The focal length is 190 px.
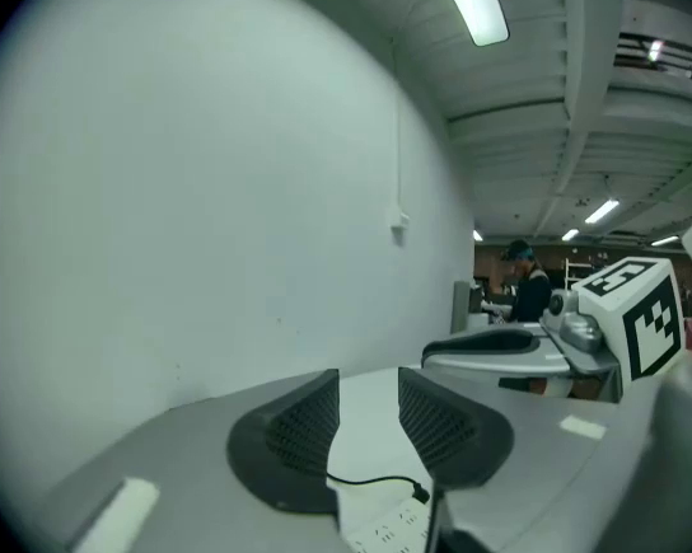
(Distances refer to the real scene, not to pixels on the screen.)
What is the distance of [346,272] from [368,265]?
113mm

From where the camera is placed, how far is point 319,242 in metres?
0.551

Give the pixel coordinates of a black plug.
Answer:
(421, 495)

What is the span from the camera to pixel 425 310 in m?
1.108

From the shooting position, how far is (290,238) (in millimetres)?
488

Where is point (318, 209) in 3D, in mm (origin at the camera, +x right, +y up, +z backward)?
(-81, 195, -538)

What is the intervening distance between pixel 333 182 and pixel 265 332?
1.561 feet

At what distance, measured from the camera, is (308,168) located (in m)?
0.502

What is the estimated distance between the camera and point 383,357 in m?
0.812

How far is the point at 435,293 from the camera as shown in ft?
3.986

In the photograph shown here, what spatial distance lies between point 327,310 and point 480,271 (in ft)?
16.634

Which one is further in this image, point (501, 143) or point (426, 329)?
point (501, 143)

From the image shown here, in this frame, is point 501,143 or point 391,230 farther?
point 501,143

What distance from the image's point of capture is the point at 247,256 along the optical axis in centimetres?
41.7

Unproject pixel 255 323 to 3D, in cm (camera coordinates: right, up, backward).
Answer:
(-21.8, -11.2, -43.6)

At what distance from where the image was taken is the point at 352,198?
2.066 feet

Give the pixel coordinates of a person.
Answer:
(524, 285)

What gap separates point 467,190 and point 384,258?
1.937 m

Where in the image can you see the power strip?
[387,538]

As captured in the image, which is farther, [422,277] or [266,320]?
[422,277]
